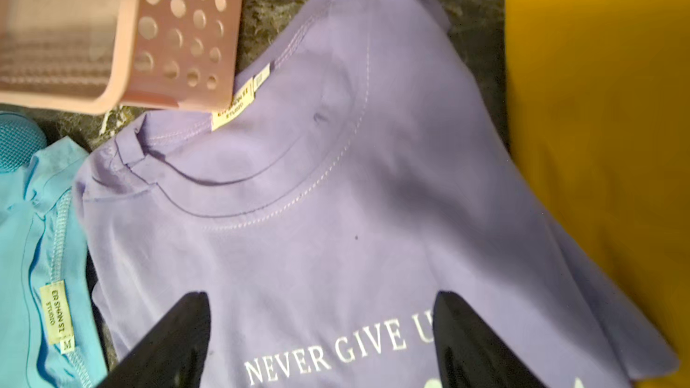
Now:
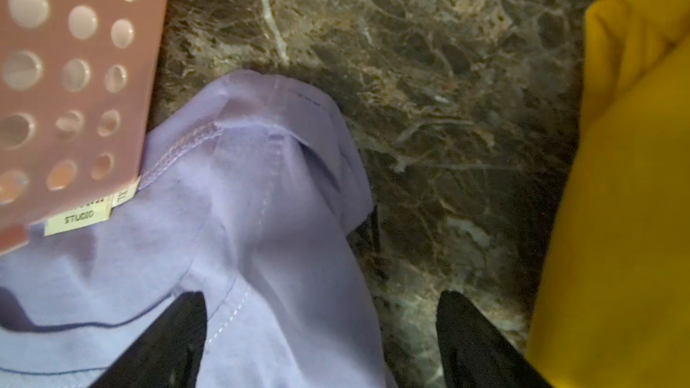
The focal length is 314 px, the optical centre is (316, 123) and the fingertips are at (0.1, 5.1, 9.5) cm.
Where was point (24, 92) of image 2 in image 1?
[178, 18]
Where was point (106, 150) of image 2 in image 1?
[214, 73]
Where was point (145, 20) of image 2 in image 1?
out of view
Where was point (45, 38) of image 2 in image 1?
out of view
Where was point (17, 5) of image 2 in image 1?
out of view
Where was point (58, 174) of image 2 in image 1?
[191, 74]
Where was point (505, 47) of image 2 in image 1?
out of view
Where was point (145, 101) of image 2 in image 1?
[233, 51]
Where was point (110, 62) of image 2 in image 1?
[215, 17]
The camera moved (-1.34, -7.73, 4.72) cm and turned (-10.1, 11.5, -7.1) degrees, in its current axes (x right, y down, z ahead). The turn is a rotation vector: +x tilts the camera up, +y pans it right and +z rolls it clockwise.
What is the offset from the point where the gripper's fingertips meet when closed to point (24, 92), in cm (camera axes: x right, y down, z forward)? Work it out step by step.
Same point in image 1: (178, 18)
Lens distortion: small
With the camera's turn undone = (178, 18) rotated by (10.1, -11.5, 7.1) degrees = (98, -91)
Disparity in y = -91 - 92 = -183 px
Pixels from centre = -91 - 123 = -214 px
Depth = (focal length * move down - pixels from centre * move ahead) / disparity = (314 * (-7.73) - (-214) * 4.72) / (-183) = (-2427.22 - (-1010.08)) / (-183) = -1417.14 / (-183) = 7.7 cm
Right of the camera = (x - centre x) * depth / focal length = (24 - 316) * 7.7 / 314 = -7.2 cm
Down from the camera = (y - centre y) * depth / focal length = (92 - 123) * 7.7 / 314 = -0.8 cm
From the fingertips = (right, down, depth) - fingertips = (-7.2, -0.8, 7.7) - (0.1, 5.1, 9.5) = (-7.3, -5.9, -1.8) cm
Between the fingers? no
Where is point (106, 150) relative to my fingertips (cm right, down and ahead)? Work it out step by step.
Same point in image 1: (214, 73)
Lens distortion: small
With the camera's turn undone = (214, 73) rotated by (10.1, -11.5, 7.1) degrees = (143, -12)
Disparity in y = -12 - 150 = -162 px
Pixels from centre = -12 - 123 = -135 px
Depth = (focal length * move down - pixels from centre * move ahead) / disparity = (314 * (-7.73) - (-135) * 4.72) / (-162) = (-2427.22 - (-637.2)) / (-162) = -1790.02 / (-162) = 11.0 cm
Right of the camera = (x - centre x) * depth / focal length = (106 - 316) * 11.0 / 314 = -7.4 cm
Down from the camera = (y - centre y) * depth / focal length = (150 - 123) * 11.0 / 314 = 0.9 cm
From the fingertips = (right, down, depth) - fingertips = (-7.4, 0.9, 11.0) - (0.1, 5.1, 9.5) = (-7.5, -4.2, 1.5) cm
Between the fingers? no
